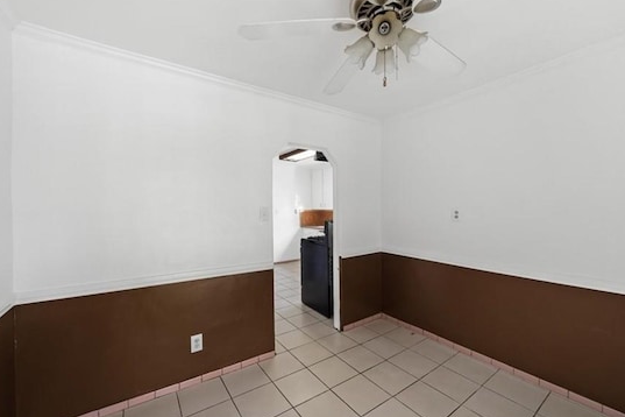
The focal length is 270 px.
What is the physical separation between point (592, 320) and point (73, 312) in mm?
3315

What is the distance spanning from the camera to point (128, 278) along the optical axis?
5.78 feet

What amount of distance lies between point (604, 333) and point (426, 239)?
4.36 ft

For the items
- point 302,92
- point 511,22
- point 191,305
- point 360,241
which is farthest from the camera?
point 360,241

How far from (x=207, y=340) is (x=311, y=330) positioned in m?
1.21

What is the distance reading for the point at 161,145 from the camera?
1.87 m

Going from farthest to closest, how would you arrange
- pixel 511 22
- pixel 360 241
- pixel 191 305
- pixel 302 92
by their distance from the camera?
pixel 360 241 → pixel 302 92 → pixel 191 305 → pixel 511 22

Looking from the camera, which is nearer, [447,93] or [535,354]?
[535,354]

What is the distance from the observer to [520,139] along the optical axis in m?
2.08

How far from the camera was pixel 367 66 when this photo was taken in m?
1.95

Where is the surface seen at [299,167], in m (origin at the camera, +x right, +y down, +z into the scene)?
(-0.31, -0.99, 6.42)

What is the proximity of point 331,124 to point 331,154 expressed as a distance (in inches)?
12.2

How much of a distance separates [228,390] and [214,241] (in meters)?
1.10

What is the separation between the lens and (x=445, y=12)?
1.38m

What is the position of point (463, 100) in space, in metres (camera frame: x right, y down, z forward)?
(1.35, -0.96, 2.42)

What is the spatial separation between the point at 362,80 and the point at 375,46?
2.96 ft

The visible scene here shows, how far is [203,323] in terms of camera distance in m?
2.04

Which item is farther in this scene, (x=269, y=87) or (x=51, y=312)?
(x=269, y=87)

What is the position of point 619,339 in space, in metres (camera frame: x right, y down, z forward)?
(1.92, 0.82, 1.68)

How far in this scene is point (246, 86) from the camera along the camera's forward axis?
7.25 ft

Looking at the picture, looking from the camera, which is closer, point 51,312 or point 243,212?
point 51,312

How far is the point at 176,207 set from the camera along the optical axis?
6.33 ft

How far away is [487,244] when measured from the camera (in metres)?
2.28
